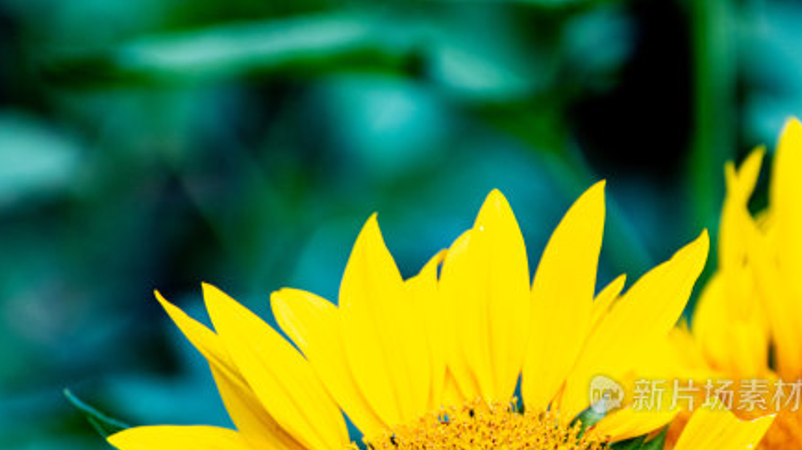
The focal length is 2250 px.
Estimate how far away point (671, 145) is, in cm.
126.7
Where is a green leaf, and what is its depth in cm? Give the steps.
Location: (262, 50)
Opposite edges: (50, 69), (425, 36)
Apparent size = sqrt((425 - 50)^2 + (69 - 36)^2) = 376 px
Real size ≈ 14.9 cm
Depth = focal length * real size / apparent size = 2250 * 14.9 / 376 = 89.2 cm
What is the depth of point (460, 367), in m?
0.61
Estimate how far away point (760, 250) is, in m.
0.64
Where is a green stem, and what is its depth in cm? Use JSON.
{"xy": [710, 82], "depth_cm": 92.6}
